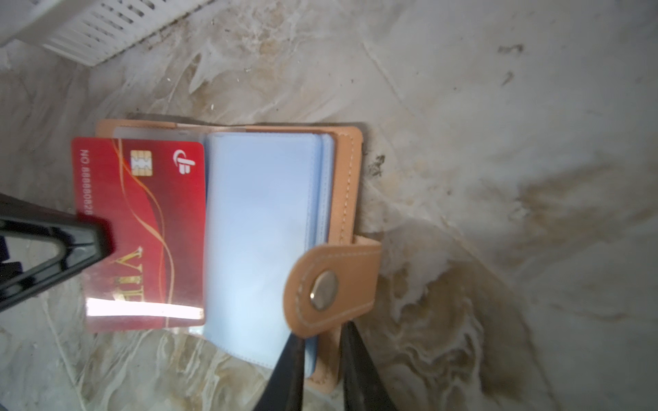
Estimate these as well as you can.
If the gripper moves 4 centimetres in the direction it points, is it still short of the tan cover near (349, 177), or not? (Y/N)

N.

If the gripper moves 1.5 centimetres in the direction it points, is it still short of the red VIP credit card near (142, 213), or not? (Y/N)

Y.

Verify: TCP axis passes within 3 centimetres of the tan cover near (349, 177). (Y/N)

N.

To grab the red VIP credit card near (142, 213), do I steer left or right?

The red VIP credit card near (142, 213) is positioned to the gripper's left.

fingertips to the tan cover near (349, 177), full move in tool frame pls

In the end effector's own frame, reaching the tan cover near (349, 177) takes a move of 0.9 centimetres right, 5.5 centimetres up and 2.5 centimetres forward.

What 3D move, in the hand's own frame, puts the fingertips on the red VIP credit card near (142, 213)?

The TCP reaches the red VIP credit card near (142, 213) after a tool-frame translation of 8.9 centimetres left, 3.4 centimetres up and 3.4 centimetres forward.

